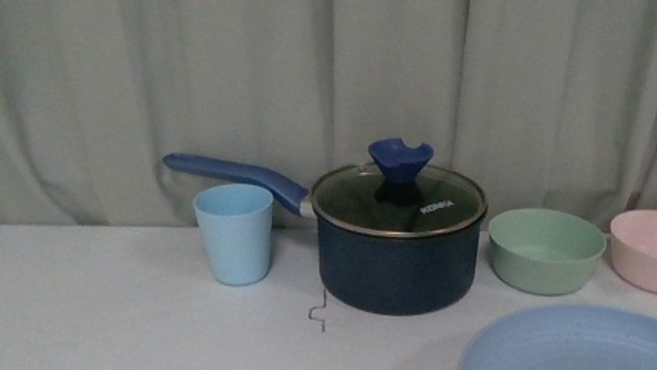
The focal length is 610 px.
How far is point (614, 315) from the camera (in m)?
0.510
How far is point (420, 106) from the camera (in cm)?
61.8
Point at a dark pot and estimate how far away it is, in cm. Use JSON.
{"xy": [402, 256], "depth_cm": 53.1}
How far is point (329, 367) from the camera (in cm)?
50.6
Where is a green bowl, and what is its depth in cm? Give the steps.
Pixel: (541, 262)
Endpoints: (489, 251), (602, 251)
Size in pixels = 602 - 489 = 113 px
Real size ≈ 11.2 cm
Distance from the camera = focal length · real size / size in pixels = 610 · 11.2 / 113 = 60.5 cm
